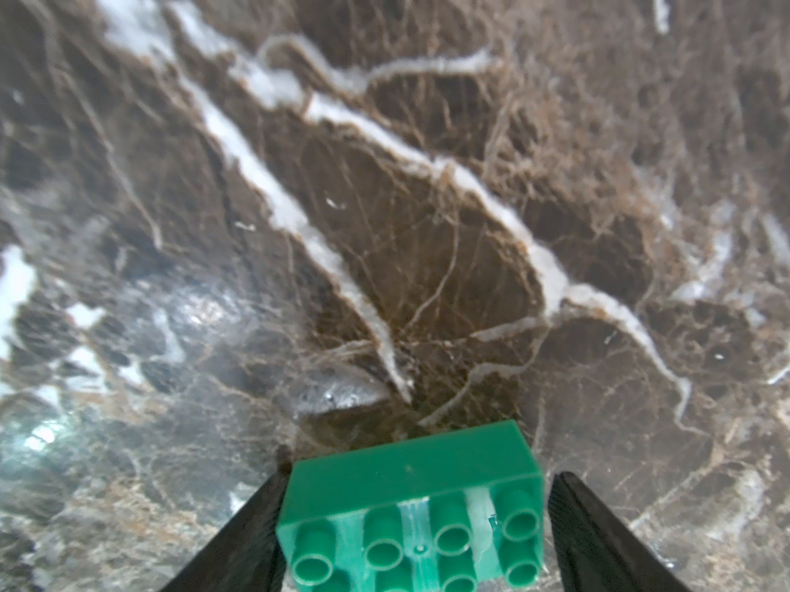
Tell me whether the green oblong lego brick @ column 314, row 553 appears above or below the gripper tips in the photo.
below

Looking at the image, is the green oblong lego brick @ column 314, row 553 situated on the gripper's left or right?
left

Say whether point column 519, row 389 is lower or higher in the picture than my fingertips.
higher

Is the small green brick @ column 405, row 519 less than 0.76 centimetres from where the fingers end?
no

